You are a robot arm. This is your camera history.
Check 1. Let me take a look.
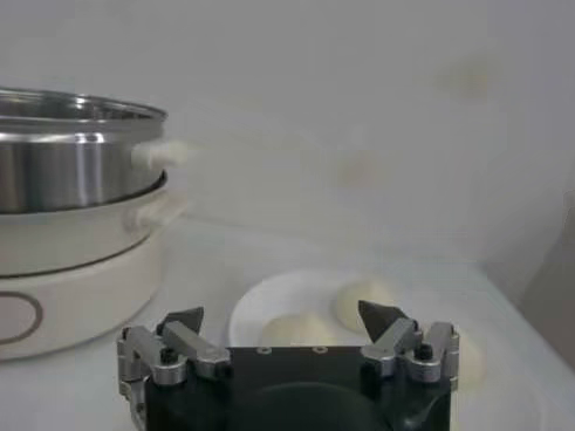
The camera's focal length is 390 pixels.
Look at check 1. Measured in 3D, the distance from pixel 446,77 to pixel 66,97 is 23 inches.
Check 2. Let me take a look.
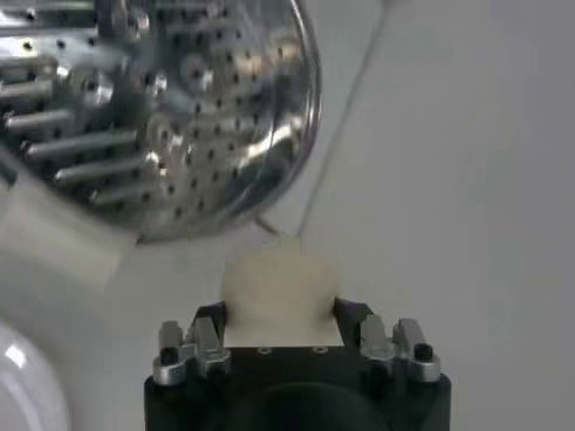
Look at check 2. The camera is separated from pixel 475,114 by 20 inches.
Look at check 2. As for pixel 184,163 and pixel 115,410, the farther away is pixel 115,410.
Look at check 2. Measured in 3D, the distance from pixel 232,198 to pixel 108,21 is 7 inches.
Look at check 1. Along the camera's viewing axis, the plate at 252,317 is 18 inches out.
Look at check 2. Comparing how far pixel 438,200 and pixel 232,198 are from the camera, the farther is pixel 438,200.
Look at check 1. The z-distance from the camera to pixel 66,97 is 20 inches.
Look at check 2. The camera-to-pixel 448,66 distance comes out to 23 inches.
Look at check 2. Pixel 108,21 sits 13 inches from the camera.
